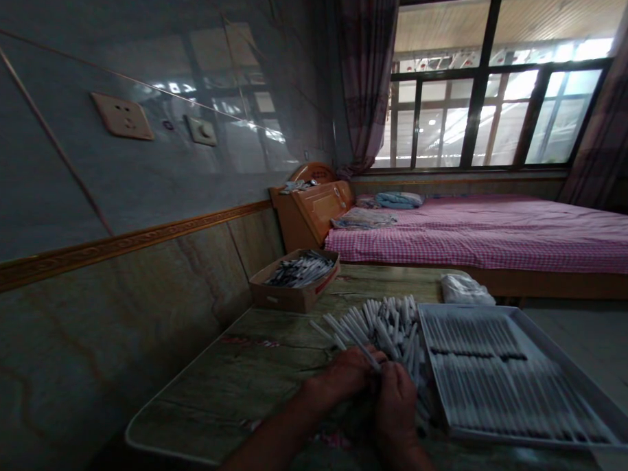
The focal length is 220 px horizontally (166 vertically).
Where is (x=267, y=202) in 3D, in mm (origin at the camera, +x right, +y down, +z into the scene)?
(-203, -204, 1075)

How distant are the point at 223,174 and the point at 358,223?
0.770m

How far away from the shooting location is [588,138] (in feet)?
5.396

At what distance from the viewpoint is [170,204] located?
63.1cm

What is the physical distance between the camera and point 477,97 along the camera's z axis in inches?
70.60

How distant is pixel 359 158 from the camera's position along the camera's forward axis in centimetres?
233.5

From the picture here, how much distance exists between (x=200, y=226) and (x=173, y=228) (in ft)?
0.271

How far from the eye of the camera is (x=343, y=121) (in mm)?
2325

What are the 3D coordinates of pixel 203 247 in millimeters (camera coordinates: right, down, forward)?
(-323, 48, 742)

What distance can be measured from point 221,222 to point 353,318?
1.919 feet

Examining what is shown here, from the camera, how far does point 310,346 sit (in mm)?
493

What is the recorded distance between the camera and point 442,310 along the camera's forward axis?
519 mm

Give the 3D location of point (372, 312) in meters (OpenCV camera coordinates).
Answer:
(0.155, 0.268, 0.551)

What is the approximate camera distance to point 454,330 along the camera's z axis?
45.0cm

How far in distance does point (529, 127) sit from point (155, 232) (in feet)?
11.115

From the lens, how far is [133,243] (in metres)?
0.562
